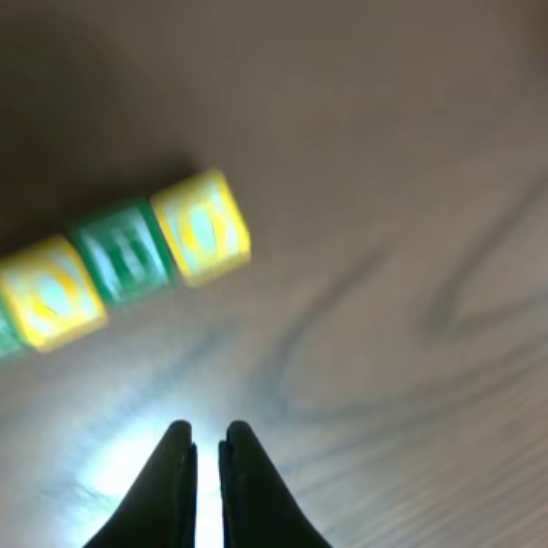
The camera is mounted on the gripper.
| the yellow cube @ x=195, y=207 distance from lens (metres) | 0.18 |
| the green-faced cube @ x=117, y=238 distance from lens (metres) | 0.18 |
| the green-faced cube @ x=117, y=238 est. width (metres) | 0.03 |
